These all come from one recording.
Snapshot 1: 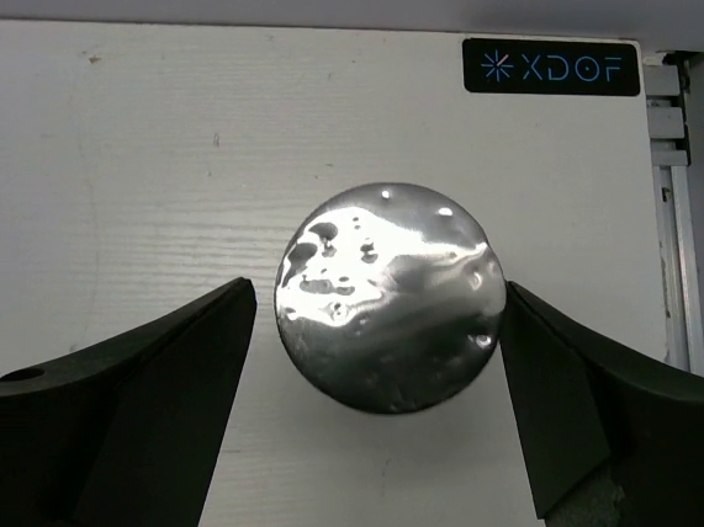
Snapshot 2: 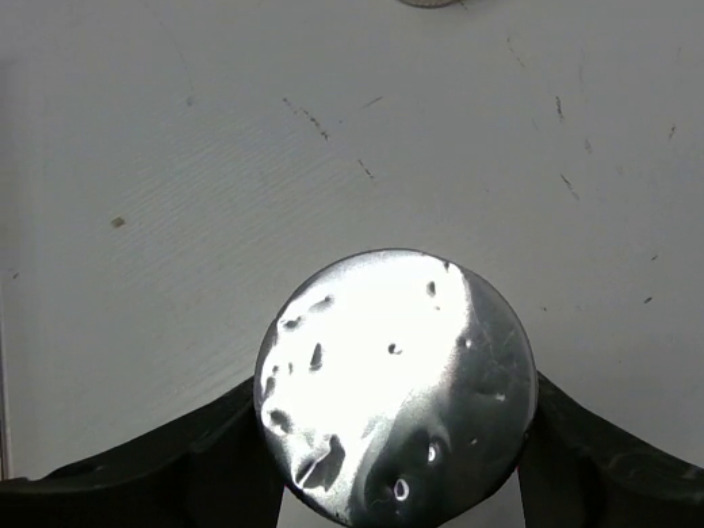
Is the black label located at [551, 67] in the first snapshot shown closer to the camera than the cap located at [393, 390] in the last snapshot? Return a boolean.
False

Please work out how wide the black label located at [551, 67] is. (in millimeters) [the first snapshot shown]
34

